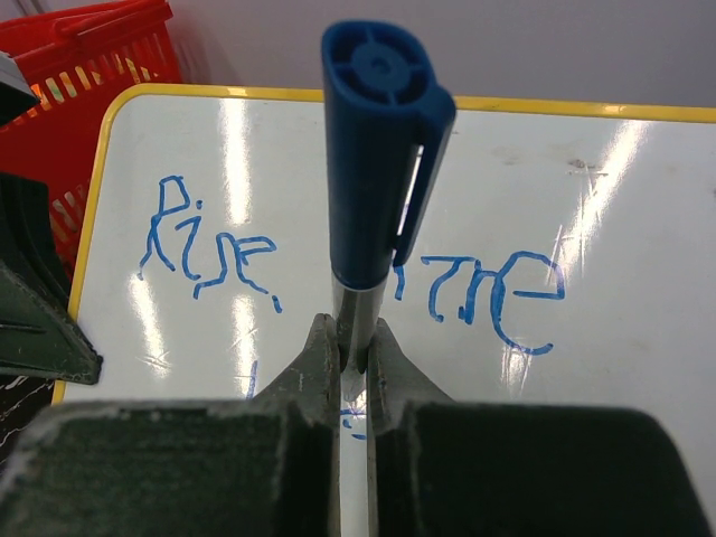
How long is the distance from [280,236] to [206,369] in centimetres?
7.4

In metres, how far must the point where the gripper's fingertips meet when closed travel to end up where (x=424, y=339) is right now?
0.049

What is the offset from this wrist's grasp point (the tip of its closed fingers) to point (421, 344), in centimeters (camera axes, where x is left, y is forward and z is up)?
(-2.7, 3.9, -1.1)

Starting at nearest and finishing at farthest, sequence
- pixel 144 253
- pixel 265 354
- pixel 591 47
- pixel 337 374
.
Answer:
1. pixel 337 374
2. pixel 265 354
3. pixel 144 253
4. pixel 591 47

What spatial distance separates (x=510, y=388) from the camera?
0.575 feet

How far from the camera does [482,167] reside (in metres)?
0.191

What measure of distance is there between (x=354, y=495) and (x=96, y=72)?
0.499m

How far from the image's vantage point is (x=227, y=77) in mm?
586

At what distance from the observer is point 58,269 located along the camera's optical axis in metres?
0.243

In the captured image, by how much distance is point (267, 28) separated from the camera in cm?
50.8

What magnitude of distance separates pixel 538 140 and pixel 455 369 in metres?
0.104

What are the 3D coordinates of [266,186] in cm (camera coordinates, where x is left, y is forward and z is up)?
(4.8, 21.8, 4.3)

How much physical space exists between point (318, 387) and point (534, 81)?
434mm

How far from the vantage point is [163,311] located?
8.74 inches

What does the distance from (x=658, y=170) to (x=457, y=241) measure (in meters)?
0.084

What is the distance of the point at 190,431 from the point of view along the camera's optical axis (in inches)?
1.35

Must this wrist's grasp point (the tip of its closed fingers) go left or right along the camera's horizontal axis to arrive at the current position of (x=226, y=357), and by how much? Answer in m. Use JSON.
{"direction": "left", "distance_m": 0.064}

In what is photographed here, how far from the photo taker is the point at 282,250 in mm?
211

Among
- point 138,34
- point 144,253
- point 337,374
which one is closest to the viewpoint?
point 337,374

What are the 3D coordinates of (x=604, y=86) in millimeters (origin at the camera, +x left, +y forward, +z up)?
(-225, 402, 173)

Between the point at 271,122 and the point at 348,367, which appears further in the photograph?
the point at 271,122

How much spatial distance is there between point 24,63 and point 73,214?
0.146m

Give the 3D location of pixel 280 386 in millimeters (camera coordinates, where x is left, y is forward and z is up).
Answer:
(17, 90, -23)

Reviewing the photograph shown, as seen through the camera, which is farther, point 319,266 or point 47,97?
point 47,97

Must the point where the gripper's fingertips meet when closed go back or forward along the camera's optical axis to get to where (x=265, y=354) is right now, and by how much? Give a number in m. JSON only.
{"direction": "forward", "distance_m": 0.056}

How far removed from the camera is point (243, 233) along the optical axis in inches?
8.56

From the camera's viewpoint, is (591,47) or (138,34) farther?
(138,34)
